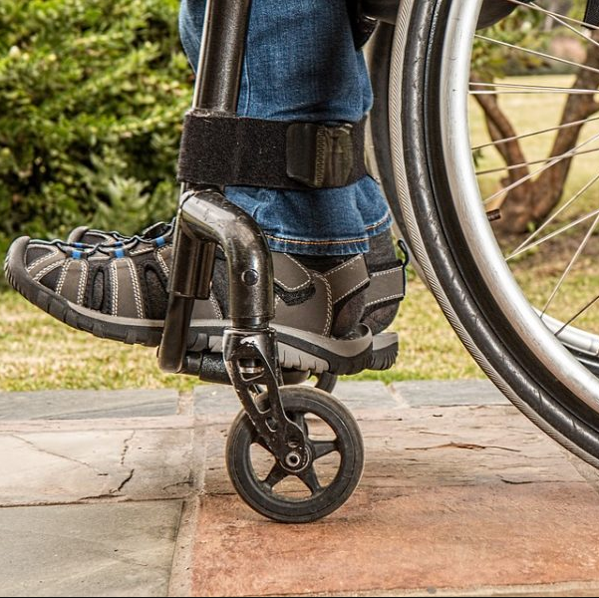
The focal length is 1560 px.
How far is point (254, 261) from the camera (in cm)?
120.4
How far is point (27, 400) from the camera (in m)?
1.69
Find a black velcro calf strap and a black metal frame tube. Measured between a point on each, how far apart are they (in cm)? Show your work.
Black velcro calf strap: at (268, 153), depth: about 130.8 cm
Black metal frame tube: at (238, 254), depth: about 120.2 cm
Offset in the image plane: about 9.0 cm
Depth offset = 130.8 - 120.2 = 10.6 cm
Distance = sqrt(offset in the image plane^2 + depth offset^2) = sqrt(9.0^2 + 10.6^2) = 13.9 cm
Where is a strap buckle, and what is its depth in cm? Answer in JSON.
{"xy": [320, 154], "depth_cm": 132.1}
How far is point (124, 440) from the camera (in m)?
1.49
